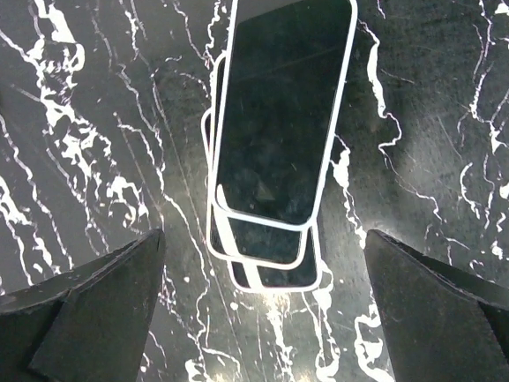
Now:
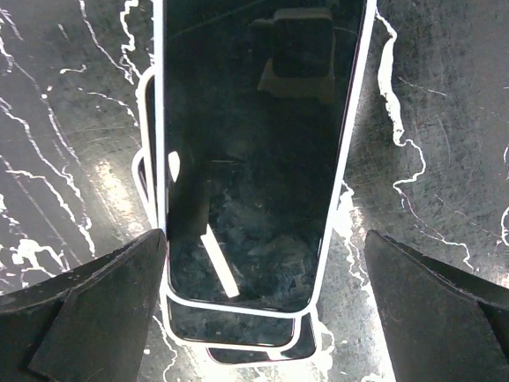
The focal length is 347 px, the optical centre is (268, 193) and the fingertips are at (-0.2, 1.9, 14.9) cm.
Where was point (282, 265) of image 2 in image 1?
[293, 187]
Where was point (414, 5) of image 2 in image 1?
[390, 24]
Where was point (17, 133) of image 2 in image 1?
[130, 100]
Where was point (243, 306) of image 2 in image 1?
[263, 218]
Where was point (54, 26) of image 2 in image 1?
[167, 32]
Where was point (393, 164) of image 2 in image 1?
[378, 131]
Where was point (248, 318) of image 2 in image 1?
[267, 236]
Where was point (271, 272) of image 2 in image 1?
[285, 191]
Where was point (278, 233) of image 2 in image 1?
[291, 162]
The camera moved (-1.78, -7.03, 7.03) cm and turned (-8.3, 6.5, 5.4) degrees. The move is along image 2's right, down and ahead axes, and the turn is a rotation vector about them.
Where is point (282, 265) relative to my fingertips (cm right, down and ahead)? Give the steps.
In image 1: (293, 187)
Lens distortion: small
With the camera's turn undone = (293, 187) rotated by (8.3, -6.5, -5.4) degrees = (251, 136)
Disparity in y = 136 - 265 = -129 px
Pixels from centre = 136 - 193 = -57 px
Depth = (focal length * move down - pixels from centre * move ahead) / disparity = (347 * (-7.03) - (-57) * 7.03) / (-129) = (-2439.41 - (-400.71)) / (-129) = -2038.7 / (-129) = 15.8 cm
Right of the camera = (x - centre x) * depth / focal length = (282 - 268) * 15.8 / 347 = 0.6 cm
Down from the camera = (y - centre y) * depth / focal length = (265 - 193) * 15.8 / 347 = 3.3 cm
From the fingertips = (right, down, depth) - fingertips = (0.6, 3.3, 15.8) - (-0.2, 1.9, 14.9) = (0.8, 1.4, 0.9) cm
Between the fingers? maybe
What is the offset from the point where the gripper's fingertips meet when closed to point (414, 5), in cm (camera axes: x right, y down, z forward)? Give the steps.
In image 1: (390, 24)
Lens distortion: small
With the camera's turn undone = (390, 24) rotated by (8.3, -6.5, -5.4) degrees = (336, -46)
Disparity in x = 336 - 414 = -78 px
Pixels from centre = 336 - 268 = 68 px
Depth = (focal length * move right - pixels from centre * move ahead) / disparity = (347 * (-1.78) - 68 * 7.03) / (-78) = (-617.66 - 478.04) / (-78) = -1095.7 / (-78) = 14.0 cm
Right of the camera = (x - centre x) * depth / focal length = (414 - 268) * 14.0 / 347 = 5.9 cm
Down from the camera = (y - centre y) * depth / focal length = (5 - 193) * 14.0 / 347 = -7.6 cm
From the fingertips = (right, down, depth) - fingertips = (5.9, -7.6, 14.0) - (-0.2, 1.9, 14.9) = (6.1, -9.5, -0.9) cm
Between the fingers? no
